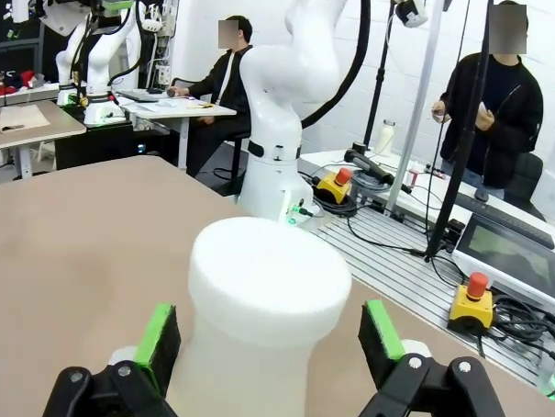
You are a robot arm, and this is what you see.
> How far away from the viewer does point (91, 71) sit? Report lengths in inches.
52.2 in.
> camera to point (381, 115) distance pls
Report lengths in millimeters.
2490 mm.
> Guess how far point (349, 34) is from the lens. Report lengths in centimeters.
247.0 cm.
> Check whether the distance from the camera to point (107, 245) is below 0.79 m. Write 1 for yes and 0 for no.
1
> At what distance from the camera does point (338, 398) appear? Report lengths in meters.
0.236 m.
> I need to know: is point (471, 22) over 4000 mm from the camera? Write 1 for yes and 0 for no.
0
